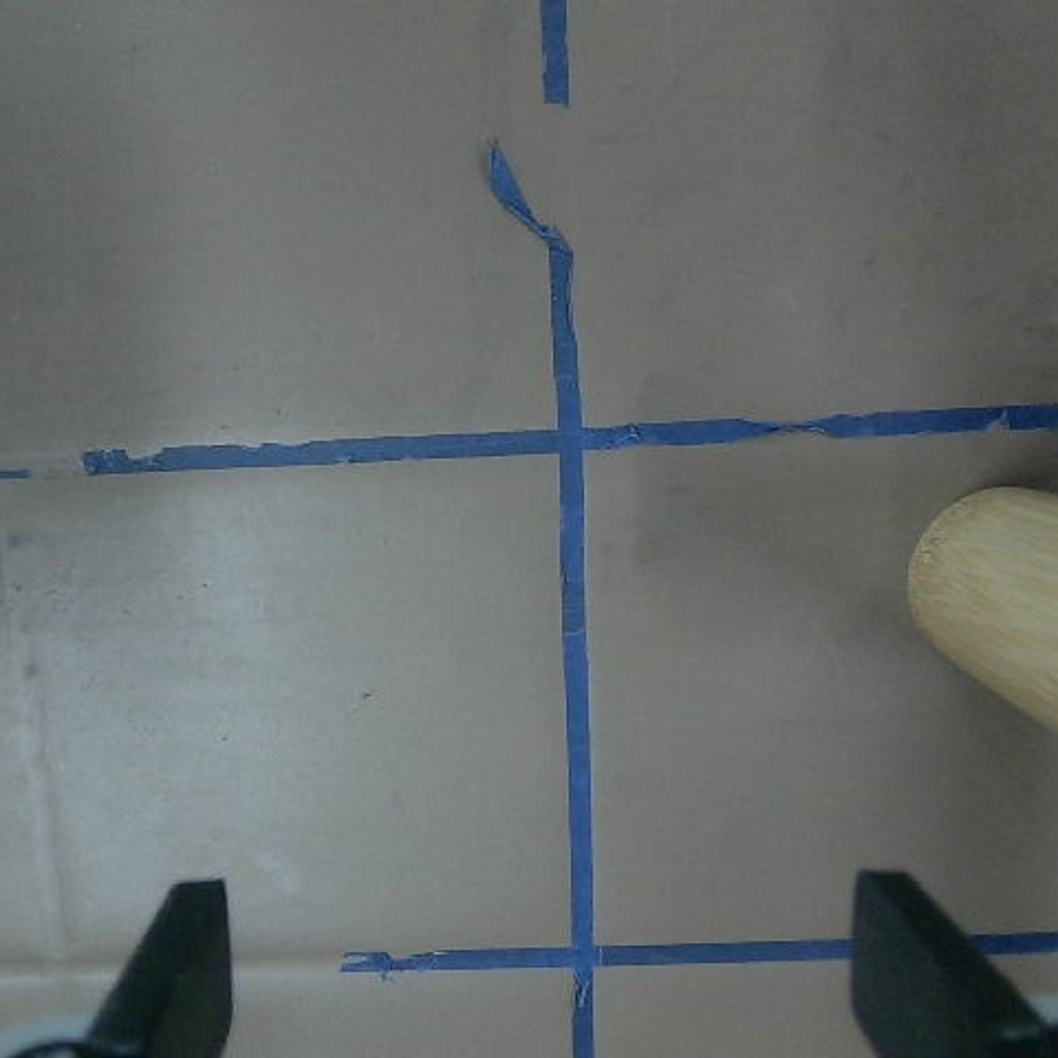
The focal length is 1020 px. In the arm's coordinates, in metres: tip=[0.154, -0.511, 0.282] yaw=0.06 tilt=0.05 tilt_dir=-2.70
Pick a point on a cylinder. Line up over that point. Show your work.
Cylinder: at (1052, 653)
Spot straight below the gripper: (517, 591)
Gap right in the image ≈ 0.166 m
Gap up in the image ≈ -0.002 m
Image right, in the arm's axes = (cos(yaw), sin(yaw)) = (cos(0.06), sin(0.06)) = (0.998, 0.060)
Image up, in the arm's axes = (-sin(yaw), cos(yaw)) = (-0.060, 0.998)
Move = gap right × image right + gap up × image up = 0.166 × (0.998, 0.060) + (-0.002) × (-0.060, 0.998) = (0.166, 0.008) m
Target = tip + move = (0.154, -0.511) + (0.166, 0.008) = (0.320, -0.503) m
Distance to move = √(0.166² + 0.008²) = 0.166 m
Lined up already (within 0.02 m)? 0.166 ≥ 0.02, so no
